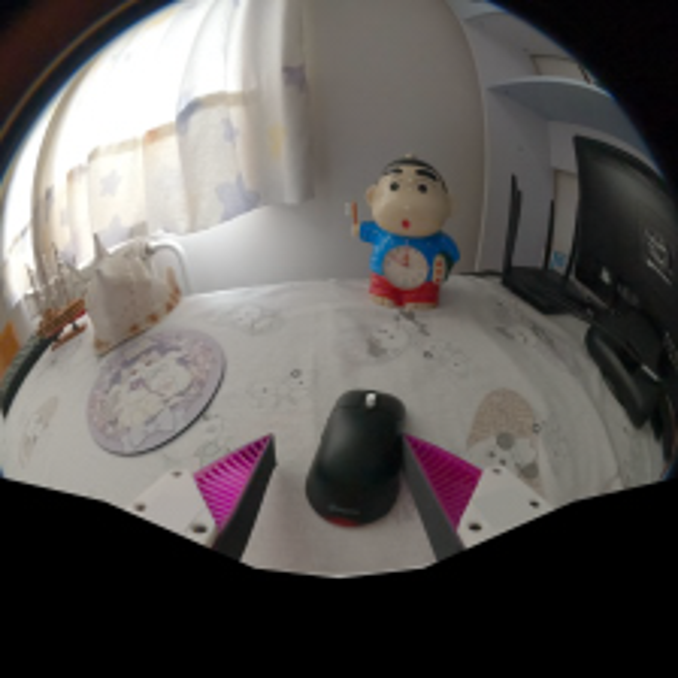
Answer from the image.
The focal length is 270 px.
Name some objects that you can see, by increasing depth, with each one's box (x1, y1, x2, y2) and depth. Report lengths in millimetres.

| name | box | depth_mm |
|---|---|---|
| round purple mouse pad | [88, 330, 224, 454] | 255 |
| cartoon boy figurine clock | [351, 154, 460, 309] | 291 |

